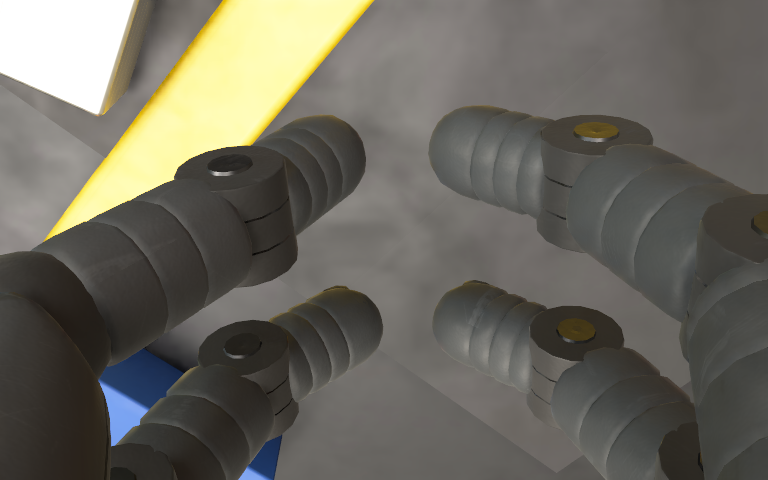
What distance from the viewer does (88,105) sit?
301mm

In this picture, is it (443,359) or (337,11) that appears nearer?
(337,11)

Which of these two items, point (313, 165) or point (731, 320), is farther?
point (313, 165)

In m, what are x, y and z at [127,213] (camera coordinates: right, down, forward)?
(-0.033, -0.003, 0.092)

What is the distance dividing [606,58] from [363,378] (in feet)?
0.737

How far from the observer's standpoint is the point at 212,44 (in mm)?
315

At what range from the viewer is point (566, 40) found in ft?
1.036

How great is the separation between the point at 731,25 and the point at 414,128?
0.476 feet

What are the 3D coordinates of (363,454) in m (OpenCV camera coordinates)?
(-0.013, 0.137, 0.458)

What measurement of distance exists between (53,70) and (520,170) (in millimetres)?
248

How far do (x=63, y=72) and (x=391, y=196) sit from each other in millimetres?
156

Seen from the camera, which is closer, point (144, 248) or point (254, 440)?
point (144, 248)

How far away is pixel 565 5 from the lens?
1.012 ft

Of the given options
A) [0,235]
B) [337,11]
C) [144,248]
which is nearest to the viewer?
[144,248]

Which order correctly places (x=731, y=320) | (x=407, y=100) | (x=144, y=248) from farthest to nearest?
1. (x=407, y=100)
2. (x=144, y=248)
3. (x=731, y=320)

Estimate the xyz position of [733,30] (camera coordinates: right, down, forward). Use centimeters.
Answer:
(15.2, -9.1, 31.3)

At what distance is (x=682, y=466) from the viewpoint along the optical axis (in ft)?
0.319

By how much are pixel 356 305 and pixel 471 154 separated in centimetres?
4.0

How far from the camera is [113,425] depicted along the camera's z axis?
15.49 inches

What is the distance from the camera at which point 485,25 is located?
0.313m

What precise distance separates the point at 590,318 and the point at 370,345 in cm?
4.1

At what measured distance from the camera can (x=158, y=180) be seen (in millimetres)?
349

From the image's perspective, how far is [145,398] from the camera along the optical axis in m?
0.391
